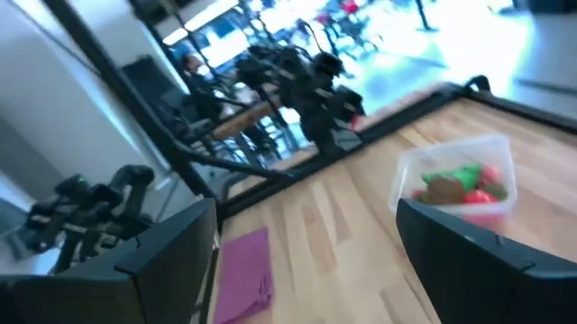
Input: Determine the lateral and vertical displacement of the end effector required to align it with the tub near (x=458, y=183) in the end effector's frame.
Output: 24.0 centimetres right; 12.3 centimetres down
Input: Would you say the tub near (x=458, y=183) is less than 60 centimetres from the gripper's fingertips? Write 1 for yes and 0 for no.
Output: 1
